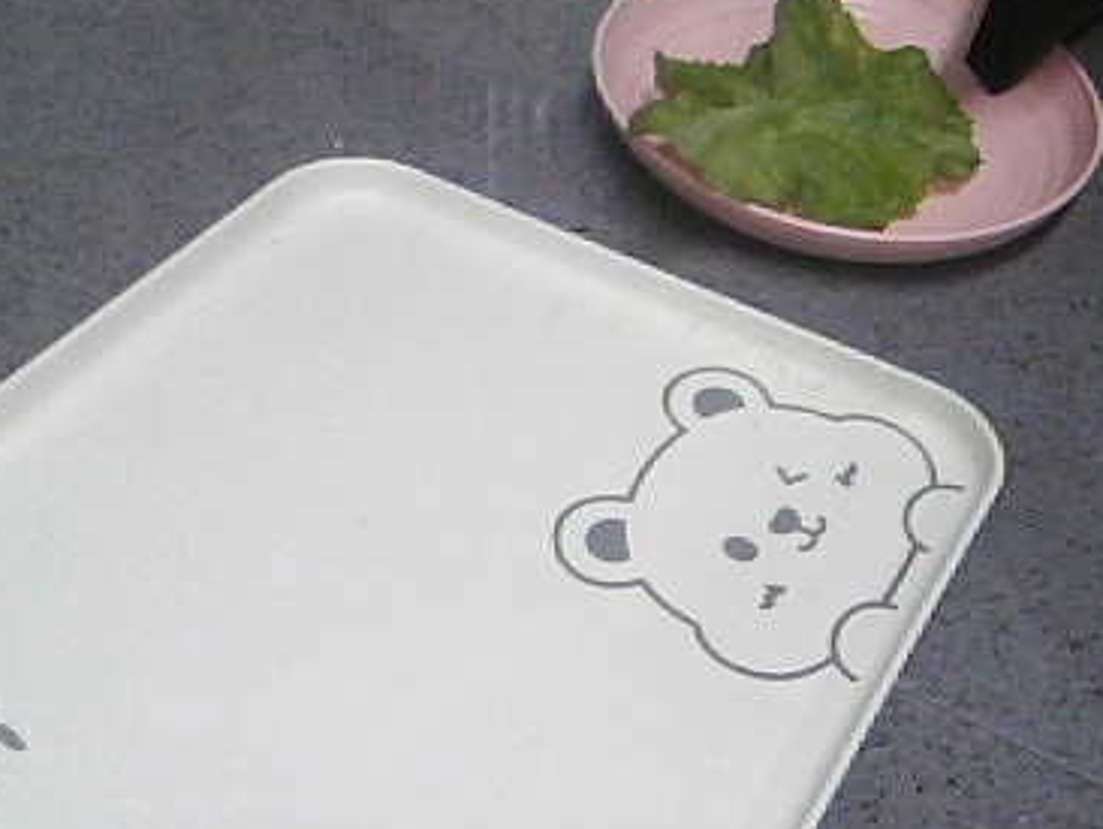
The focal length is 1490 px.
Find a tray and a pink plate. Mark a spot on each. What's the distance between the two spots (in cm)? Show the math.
Tray: at (435, 553), depth ≈ 42.3 cm
Pink plate: at (703, 4), depth ≈ 61.7 cm
Offset in the image plane ≈ 23.8 cm
Depth offset = 61.7 − 42.3 = 19.4 cm
Total distance = √(offset in the image plane² + depth offset²) = √(23.8² + 19.4²) = 30.7 cm
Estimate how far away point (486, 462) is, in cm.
44.8
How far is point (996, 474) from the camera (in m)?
0.456
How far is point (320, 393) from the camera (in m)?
0.457
